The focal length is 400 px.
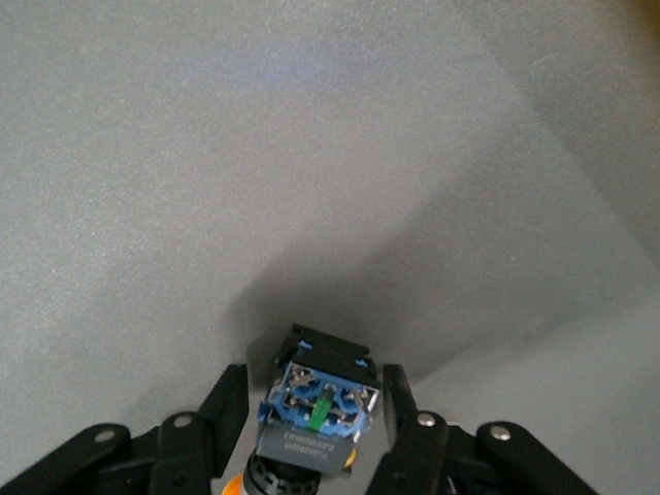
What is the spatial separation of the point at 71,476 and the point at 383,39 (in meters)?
0.15

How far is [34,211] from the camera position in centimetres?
13.6

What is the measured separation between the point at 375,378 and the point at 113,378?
10.2cm

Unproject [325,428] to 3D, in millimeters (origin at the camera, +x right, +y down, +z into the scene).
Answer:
(-3, 62, 138)

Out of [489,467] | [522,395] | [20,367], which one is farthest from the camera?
[522,395]

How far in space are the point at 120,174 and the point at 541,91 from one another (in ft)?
0.49

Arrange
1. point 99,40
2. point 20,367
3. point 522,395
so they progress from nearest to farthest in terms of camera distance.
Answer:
point 99,40
point 20,367
point 522,395

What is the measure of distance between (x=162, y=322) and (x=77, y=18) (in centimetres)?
10.4

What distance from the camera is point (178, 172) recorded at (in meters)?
0.14

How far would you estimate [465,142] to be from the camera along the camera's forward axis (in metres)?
0.14

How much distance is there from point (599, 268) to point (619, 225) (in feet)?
0.06

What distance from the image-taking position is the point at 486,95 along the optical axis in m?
0.14

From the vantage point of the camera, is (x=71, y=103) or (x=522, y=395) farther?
(x=522, y=395)

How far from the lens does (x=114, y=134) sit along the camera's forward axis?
131mm

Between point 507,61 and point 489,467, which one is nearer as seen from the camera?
point 489,467

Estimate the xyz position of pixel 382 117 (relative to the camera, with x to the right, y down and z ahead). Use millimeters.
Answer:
(17, -45, 136)

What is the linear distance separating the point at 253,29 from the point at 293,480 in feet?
0.51

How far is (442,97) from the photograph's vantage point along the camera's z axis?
0.14 metres

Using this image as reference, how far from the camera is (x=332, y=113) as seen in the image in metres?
0.14

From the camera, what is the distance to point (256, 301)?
15.1 centimetres

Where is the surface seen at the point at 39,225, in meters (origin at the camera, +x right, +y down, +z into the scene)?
(-0.102, -0.008, 0.137)

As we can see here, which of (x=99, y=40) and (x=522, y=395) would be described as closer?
(x=99, y=40)

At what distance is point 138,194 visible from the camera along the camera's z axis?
0.450ft
